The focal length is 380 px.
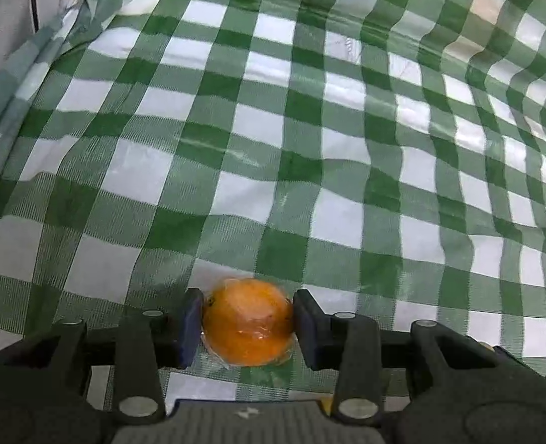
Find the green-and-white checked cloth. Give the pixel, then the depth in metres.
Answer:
(311,113), 0.257 metres

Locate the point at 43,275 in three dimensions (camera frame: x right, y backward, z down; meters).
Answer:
(-0.112, -0.158, 0.028)

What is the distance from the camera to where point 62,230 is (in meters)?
0.170

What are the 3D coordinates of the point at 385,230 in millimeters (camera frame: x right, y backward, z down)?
(72, -231, 6)

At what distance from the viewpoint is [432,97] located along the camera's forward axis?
0.996ft

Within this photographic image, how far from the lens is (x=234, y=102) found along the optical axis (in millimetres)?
242

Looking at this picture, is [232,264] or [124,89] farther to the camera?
[124,89]

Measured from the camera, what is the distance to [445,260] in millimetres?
234

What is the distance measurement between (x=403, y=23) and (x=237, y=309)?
11.85 inches

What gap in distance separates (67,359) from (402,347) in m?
0.084

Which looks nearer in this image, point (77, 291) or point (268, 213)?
point (77, 291)

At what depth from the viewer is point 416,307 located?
0.709ft

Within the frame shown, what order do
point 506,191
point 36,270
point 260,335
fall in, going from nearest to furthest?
point 260,335, point 36,270, point 506,191

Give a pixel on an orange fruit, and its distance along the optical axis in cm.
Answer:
[248,321], 13.4 cm

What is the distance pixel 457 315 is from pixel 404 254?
0.189 feet

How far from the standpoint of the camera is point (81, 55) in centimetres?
22.8

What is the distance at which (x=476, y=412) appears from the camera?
0.055 m

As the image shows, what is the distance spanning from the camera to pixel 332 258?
213mm

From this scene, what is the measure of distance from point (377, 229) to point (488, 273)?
99 millimetres
